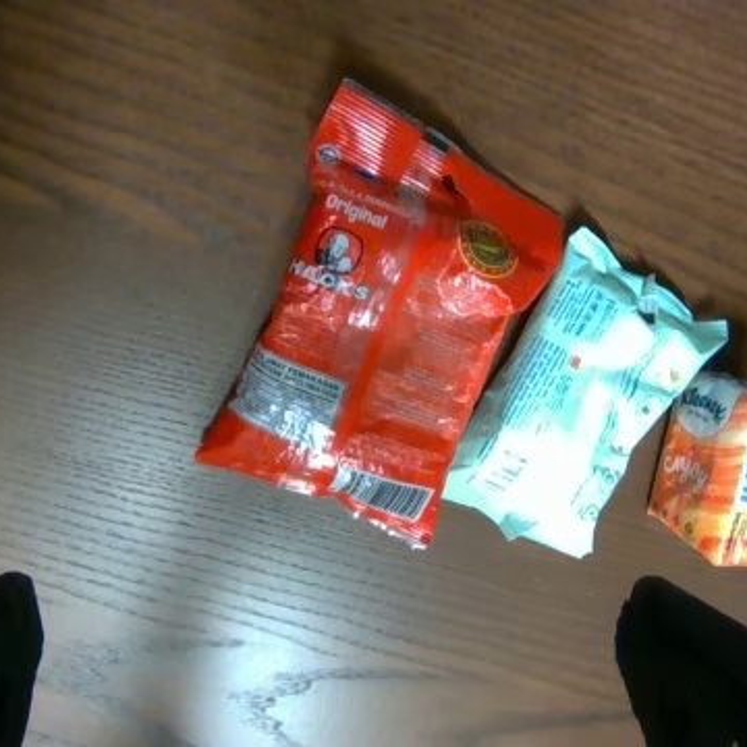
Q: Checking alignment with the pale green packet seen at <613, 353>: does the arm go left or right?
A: right
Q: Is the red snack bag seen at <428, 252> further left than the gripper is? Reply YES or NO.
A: NO
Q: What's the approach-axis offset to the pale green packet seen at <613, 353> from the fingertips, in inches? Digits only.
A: 7.4
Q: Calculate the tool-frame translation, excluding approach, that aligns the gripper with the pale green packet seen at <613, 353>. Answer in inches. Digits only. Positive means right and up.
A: [4.8, -1.8]
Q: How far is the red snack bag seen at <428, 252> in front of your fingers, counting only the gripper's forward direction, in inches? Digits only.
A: 7.2
